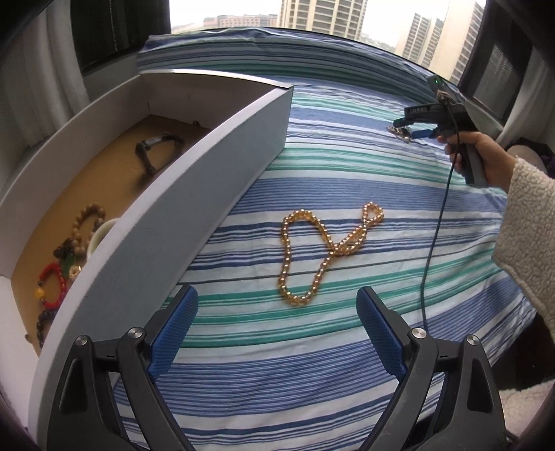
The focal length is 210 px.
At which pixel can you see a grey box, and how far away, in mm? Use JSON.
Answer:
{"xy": [194, 207], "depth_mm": 165}

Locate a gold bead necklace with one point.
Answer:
[322,250]

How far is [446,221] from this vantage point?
265mm

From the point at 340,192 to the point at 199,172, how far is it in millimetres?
185

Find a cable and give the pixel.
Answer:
(438,225)

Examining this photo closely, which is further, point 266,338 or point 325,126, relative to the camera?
point 325,126

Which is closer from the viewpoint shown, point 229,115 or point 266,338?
point 266,338

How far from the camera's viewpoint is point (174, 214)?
142 mm

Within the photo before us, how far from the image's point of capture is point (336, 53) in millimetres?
446

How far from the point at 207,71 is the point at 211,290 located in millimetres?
295

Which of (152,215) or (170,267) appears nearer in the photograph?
(152,215)

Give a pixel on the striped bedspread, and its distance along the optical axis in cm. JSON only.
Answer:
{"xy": [347, 166], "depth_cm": 29.7}

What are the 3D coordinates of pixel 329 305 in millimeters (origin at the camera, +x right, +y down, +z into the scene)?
(51, 72, 192)

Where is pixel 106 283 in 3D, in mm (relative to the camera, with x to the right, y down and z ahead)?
(-102, 33, 97)

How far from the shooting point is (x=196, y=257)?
20.5 cm

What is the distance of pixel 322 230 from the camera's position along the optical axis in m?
0.23

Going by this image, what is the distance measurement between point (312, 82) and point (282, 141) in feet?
1.12

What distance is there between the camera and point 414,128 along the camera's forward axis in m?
0.42

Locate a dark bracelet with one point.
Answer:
[156,152]

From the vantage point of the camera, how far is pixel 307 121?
1.160ft

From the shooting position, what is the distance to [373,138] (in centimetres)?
35.1

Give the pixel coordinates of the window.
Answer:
(312, 13)

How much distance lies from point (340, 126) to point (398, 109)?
28.2cm
